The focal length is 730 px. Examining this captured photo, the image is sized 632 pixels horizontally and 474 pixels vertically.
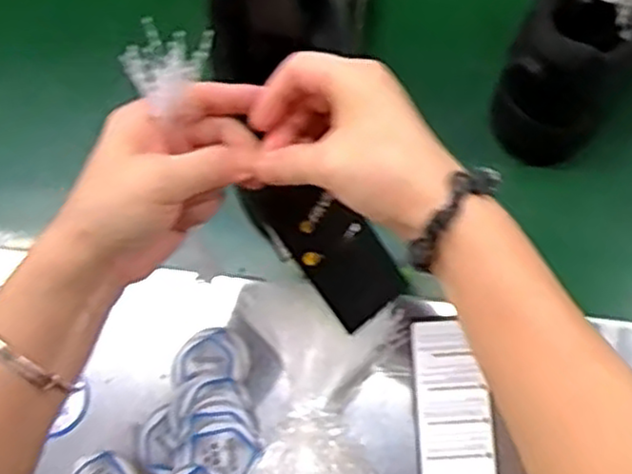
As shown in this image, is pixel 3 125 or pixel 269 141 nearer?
pixel 269 141

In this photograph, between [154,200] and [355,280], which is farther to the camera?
[355,280]

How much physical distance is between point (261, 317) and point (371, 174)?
19.3 centimetres

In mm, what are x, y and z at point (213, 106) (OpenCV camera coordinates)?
(-56, -72, 418)

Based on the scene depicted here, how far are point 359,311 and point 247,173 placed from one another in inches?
5.00

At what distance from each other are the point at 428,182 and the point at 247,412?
23.2 centimetres

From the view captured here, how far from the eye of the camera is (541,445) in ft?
1.048

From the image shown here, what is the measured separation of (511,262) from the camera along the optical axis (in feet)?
1.088

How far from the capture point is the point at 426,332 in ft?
1.645

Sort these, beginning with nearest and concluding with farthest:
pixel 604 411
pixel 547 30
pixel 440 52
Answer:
1. pixel 604 411
2. pixel 547 30
3. pixel 440 52

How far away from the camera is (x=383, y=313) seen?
0.496 m

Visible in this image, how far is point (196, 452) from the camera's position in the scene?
48.7 cm

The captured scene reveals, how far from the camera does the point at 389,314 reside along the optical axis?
0.500 meters

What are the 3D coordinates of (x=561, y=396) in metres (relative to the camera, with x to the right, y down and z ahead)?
(0.112, 0.073, 0.318)

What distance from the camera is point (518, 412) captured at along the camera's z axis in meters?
0.325

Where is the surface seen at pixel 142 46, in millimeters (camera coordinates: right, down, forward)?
(-85, -95, 380)

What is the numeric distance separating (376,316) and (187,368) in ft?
0.447

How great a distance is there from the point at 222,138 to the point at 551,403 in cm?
23.0

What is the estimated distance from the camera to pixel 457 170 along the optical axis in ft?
1.129

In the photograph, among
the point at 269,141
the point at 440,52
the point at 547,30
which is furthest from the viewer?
the point at 440,52

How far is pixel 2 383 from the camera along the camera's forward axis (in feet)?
1.279

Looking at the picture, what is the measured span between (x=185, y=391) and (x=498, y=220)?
267mm

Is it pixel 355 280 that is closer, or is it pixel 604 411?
pixel 604 411
